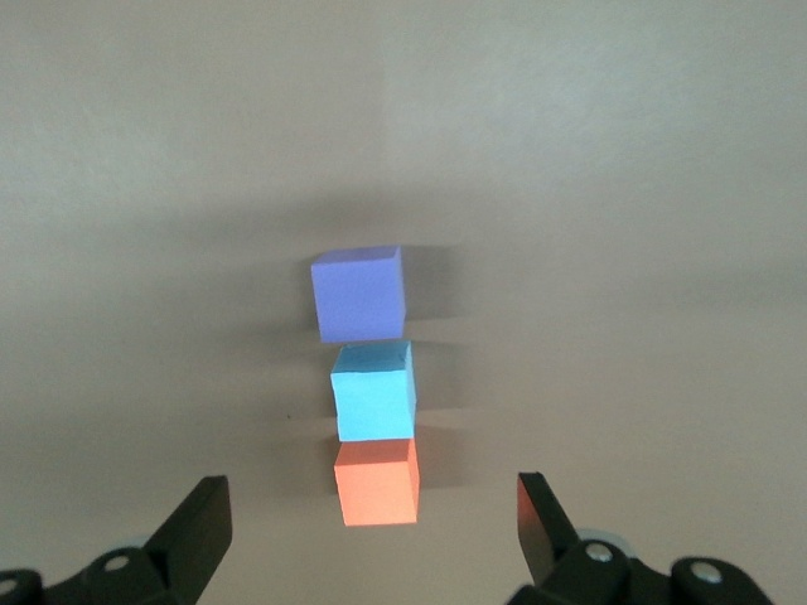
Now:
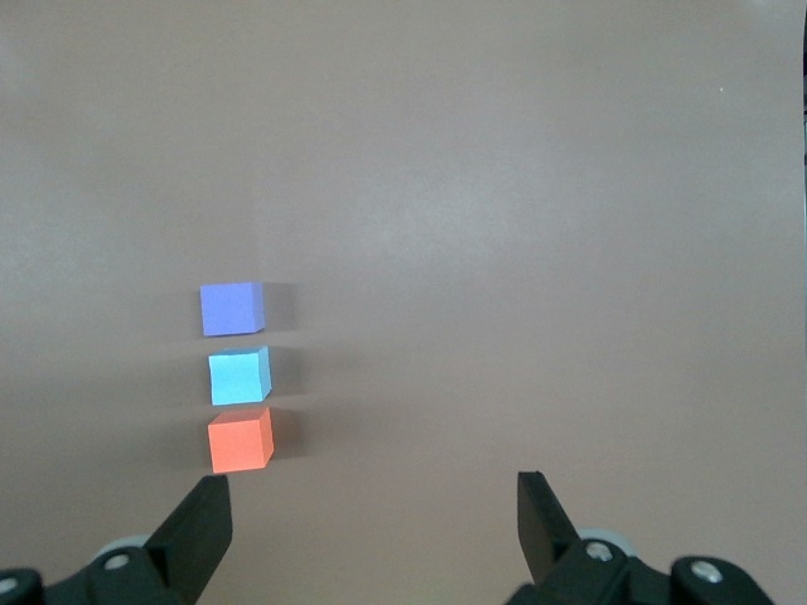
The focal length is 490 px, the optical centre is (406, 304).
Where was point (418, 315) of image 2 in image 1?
[648, 294]
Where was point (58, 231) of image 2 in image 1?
[90, 174]
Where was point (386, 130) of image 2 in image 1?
out of view
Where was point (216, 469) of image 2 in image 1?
[348, 520]
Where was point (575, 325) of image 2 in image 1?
out of view
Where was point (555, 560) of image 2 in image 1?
on the gripper
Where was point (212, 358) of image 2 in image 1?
[336, 375]
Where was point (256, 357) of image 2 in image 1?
[400, 376]
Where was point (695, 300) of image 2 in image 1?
out of view
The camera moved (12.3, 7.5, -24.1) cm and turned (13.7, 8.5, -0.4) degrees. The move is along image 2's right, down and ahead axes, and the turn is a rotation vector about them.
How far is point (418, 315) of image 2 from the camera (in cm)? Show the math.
Same point in image 1: (648, 294)
Lens distortion: small
With the camera's turn undone = (648, 294) rotated by (-13.7, -8.5, 0.4) degrees = (567, 412)
Shift in x = 567 - 418 = 149 px
Pixels from centre = 567 - 406 = 161 px
Depth = (focal length × move right - pixels from centre × move ahead) / shift = (490 × 12.3 - 161 × (-24.1)) / 149 = (6027 - (-3880.1)) / 149 = 9907.1 / 149 = 66.5 cm
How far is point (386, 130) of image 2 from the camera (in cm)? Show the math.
Same point in image 1: out of view, so can't triangulate
Estimated depth ≈ 63.4 cm
